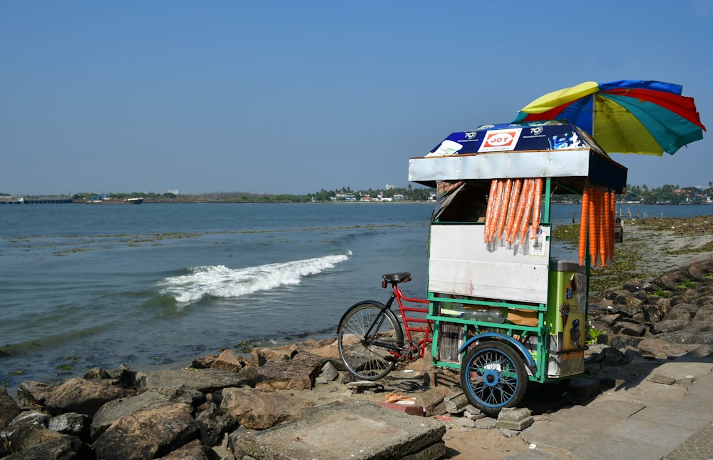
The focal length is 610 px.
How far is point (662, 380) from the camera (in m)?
7.330
